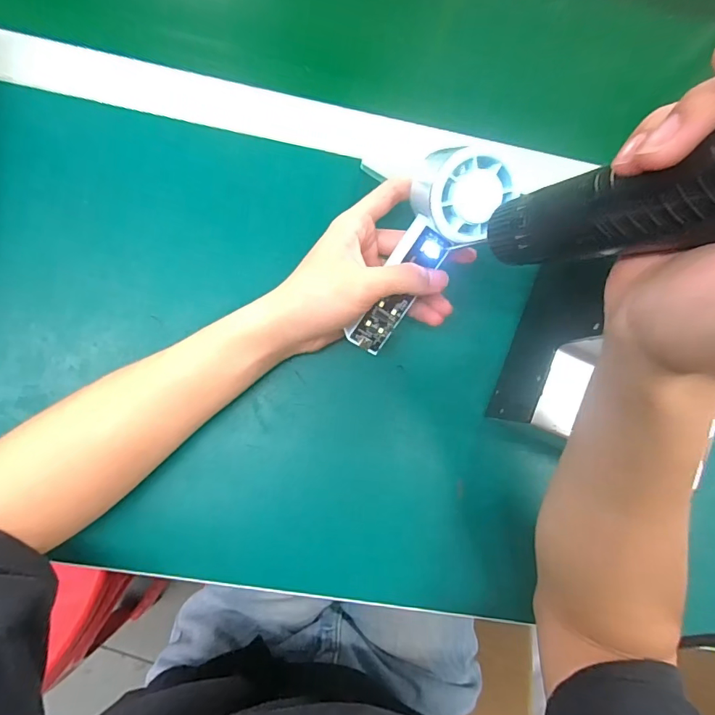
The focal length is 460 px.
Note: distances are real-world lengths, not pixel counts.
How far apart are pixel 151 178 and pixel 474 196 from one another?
0.840ft

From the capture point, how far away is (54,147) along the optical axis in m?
0.36

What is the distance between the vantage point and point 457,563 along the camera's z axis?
36.0 centimetres

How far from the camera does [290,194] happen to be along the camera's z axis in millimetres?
373

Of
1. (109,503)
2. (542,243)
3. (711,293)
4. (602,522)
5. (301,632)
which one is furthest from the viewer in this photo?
(301,632)

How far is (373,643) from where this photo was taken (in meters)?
0.46

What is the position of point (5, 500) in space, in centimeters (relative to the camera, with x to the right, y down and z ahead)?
(-20.0, 8.2, 25.9)

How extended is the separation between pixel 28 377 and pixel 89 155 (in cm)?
17.9

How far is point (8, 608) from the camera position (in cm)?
22.3

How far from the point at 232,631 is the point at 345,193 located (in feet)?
1.45

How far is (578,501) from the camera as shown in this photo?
0.25m

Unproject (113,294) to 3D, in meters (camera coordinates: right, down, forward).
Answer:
(-0.187, -0.049, 0.349)

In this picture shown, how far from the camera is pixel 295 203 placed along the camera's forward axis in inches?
14.60

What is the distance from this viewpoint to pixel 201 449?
0.34 meters

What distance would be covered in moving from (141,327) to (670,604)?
1.287 feet

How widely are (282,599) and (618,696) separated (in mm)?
328

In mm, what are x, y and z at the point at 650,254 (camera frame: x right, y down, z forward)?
(108, -38, 168)

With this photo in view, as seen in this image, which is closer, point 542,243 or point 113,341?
point 542,243

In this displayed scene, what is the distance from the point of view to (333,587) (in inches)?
13.63

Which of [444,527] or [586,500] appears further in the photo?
[444,527]

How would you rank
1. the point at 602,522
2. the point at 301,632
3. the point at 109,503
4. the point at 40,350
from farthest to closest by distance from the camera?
the point at 301,632 → the point at 40,350 → the point at 109,503 → the point at 602,522

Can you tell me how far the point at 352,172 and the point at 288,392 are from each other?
0.19m

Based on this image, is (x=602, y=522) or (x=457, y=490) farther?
(x=457, y=490)
